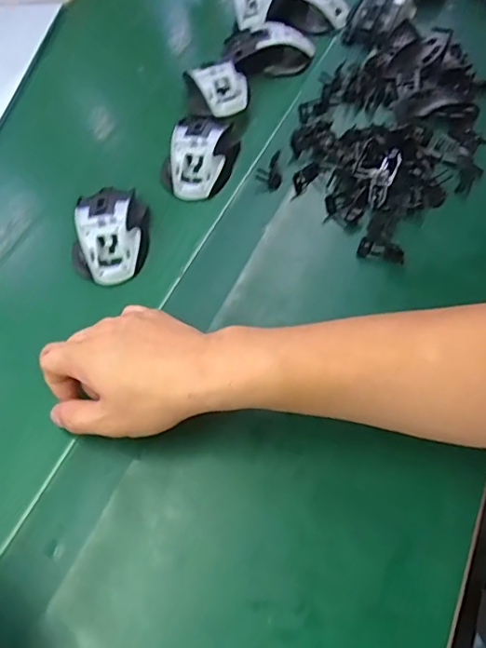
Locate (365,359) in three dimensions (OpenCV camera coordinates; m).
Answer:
(0.078, 0.023, 0.333)

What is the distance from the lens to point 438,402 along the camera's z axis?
0.33 metres

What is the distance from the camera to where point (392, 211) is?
51.1cm

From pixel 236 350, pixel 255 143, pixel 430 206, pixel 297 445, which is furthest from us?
pixel 255 143

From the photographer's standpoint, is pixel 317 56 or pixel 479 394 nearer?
pixel 479 394

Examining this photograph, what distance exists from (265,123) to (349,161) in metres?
0.16

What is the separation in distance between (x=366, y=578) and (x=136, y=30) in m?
1.10

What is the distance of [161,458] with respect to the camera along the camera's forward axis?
1.328 feet

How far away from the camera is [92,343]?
0.37 meters

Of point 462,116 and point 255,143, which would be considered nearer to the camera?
point 462,116

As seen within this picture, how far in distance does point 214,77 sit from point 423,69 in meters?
0.24

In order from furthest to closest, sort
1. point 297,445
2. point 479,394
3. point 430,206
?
point 430,206
point 297,445
point 479,394

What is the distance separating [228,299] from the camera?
18.77 inches

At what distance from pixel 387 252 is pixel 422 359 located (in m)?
0.19

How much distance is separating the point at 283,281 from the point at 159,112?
905 mm

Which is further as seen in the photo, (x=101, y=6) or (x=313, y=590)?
(x=101, y=6)

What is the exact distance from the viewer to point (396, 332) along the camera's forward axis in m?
0.34

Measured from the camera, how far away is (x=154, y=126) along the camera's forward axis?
1246 millimetres

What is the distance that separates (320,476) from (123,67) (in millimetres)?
1041

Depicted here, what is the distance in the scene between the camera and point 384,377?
334mm

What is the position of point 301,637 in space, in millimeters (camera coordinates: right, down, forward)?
(38, 207, 344)

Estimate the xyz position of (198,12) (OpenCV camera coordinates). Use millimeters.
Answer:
(-93, -654, 1094)

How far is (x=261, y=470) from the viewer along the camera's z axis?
15.60 inches
